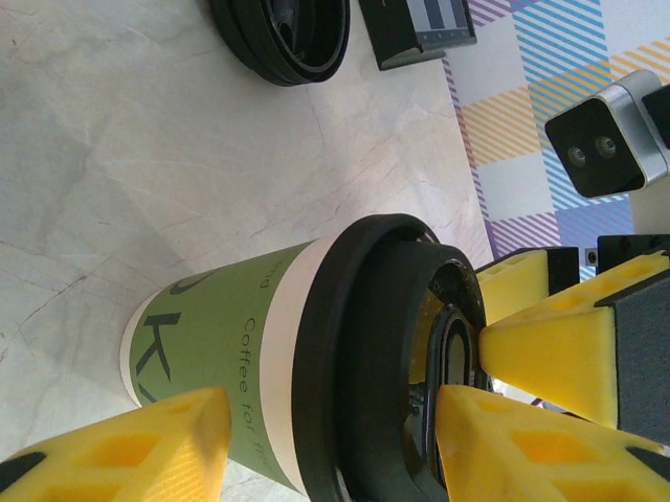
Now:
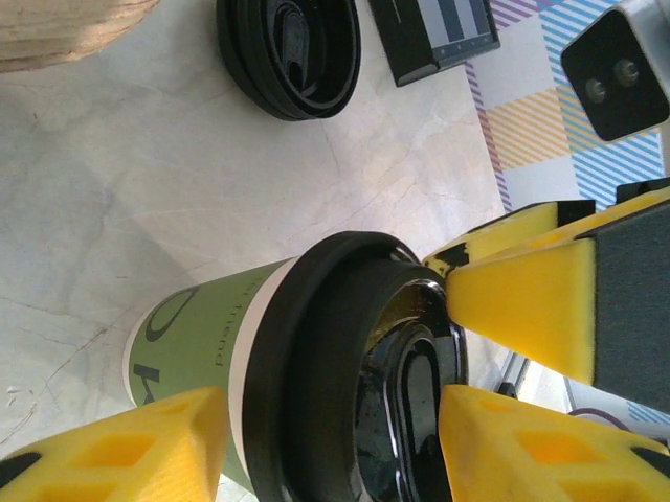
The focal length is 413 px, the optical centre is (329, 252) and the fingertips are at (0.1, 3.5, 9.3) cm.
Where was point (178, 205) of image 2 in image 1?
[164, 157]
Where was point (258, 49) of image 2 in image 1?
[253, 7]
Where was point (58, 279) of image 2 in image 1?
[34, 217]
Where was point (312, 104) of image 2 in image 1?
[305, 67]
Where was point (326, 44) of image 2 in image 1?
[315, 11]
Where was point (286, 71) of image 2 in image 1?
[279, 32]
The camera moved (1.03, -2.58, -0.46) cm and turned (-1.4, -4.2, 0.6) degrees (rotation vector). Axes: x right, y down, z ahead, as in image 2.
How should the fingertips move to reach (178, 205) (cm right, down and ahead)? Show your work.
Same point in image 1: (164, 157)
Lens distortion: small
Corrected for the turn = (164, 157) rotated by (1.4, 4.2, -0.6) degrees = (196, 150)
Shift in y = 150 - 205 = -55 px
Pixels from centre = 150 - 252 = -102 px
Depth = (focal length · move down - pixels from centre · move ahead) / shift = (413 · (-2.58) - (-102) · (-0.46)) / (-55) = (-1065.54 - 46.92) / (-55) = -1112.46 / (-55) = 20.2 cm
Right of the camera = (x - centre x) · depth / focal length = (178 - 329) · 20.2 / 413 = -7.4 cm
Down from the camera = (y - centre y) · depth / focal length = (205 - 252) · 20.2 / 413 = -2.3 cm
Offset = (right, down, depth) - fingertips = (-7.4, -2.3, 20.2) - (0.1, 3.5, 9.3) = (-7.5, -5.8, 10.9) cm
Is that point where the fingertips would close? no
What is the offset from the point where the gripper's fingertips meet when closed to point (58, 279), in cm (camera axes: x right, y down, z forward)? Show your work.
Same point in image 1: (34, 217)
Lens distortion: small
Corrected for the turn = (34, 217) rotated by (1.4, 4.2, -0.6) degrees = (77, 212)
Shift in y = 212 - 279 = -67 px
Pixels from centre = 212 - 252 = -40 px
Depth = (focal length · move down - pixels from centre · move ahead) / shift = (413 · (-2.58) - (-40) · (-0.46)) / (-67) = (-1065.54 - 18.4) / (-67) = -1083.94 / (-67) = 16.2 cm
Right of the camera = (x - centre x) · depth / focal length = (58 - 329) · 16.2 / 413 = -10.6 cm
Down from the camera = (y - centre y) · depth / focal length = (279 - 252) · 16.2 / 413 = 1.1 cm
Offset = (right, down, depth) - fingertips = (-10.6, 1.1, 16.2) - (0.1, 3.5, 9.3) = (-10.7, -2.4, 6.9) cm
Is that point where the fingertips would close? no
